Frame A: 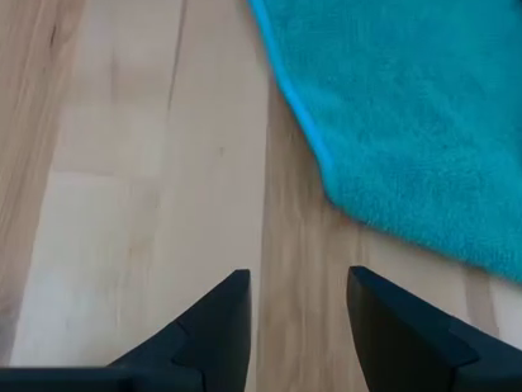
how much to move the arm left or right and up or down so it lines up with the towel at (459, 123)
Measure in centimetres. right by 8.7 cm; up by 2.9 cm
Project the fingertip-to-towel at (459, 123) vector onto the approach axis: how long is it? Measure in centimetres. ~10.6 cm
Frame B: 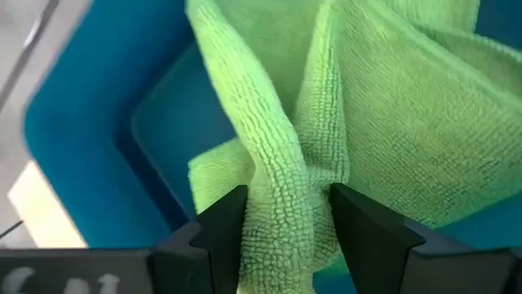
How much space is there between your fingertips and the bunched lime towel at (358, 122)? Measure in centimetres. ~4.7 cm
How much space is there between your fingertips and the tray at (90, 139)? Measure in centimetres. ~14.5 cm
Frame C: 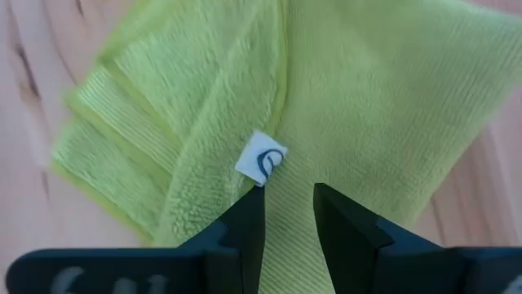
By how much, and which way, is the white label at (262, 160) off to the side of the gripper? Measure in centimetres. left by 1.0 cm
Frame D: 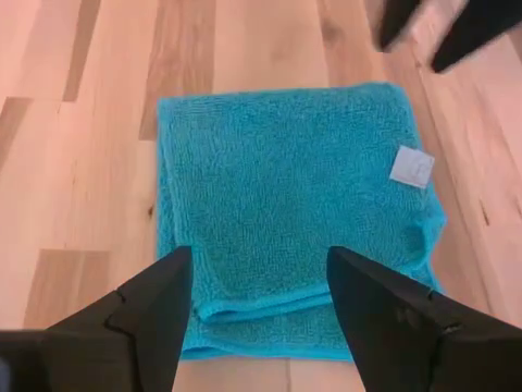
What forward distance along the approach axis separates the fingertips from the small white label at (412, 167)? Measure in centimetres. ~9.5 cm
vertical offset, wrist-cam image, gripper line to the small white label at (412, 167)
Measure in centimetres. up by 0.3 cm
